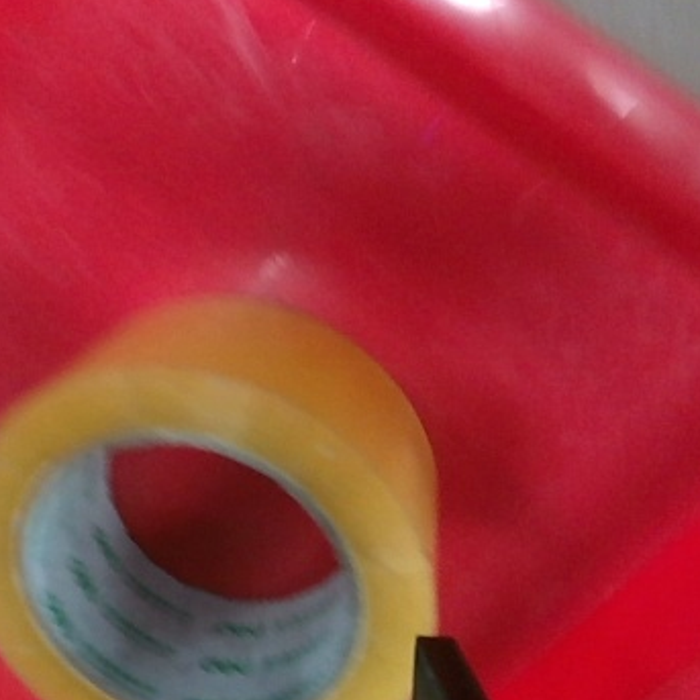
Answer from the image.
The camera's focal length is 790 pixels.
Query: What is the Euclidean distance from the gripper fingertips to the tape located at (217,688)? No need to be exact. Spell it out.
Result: Two inches.
